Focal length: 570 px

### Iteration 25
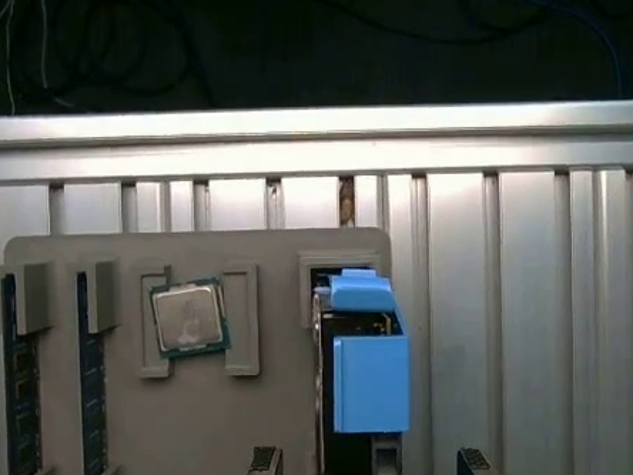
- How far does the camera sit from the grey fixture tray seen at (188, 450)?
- 0.30 meters
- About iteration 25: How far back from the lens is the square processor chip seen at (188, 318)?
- 0.29 meters

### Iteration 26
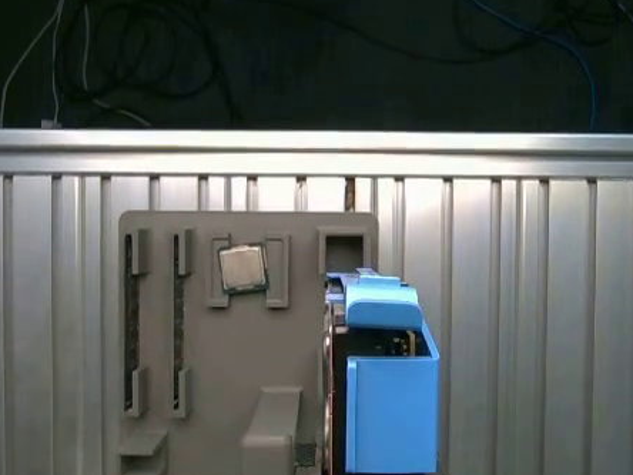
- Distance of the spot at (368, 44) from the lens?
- 1.29 meters
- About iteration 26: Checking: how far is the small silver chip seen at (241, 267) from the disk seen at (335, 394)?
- 0.33 meters
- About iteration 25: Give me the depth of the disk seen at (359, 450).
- 0.15 meters
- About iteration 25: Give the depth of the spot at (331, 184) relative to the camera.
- 0.31 meters
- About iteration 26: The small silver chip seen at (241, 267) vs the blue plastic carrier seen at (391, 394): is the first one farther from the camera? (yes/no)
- yes
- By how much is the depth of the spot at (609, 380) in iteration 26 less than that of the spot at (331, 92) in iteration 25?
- 0.69 meters
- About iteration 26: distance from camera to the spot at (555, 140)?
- 0.45 meters
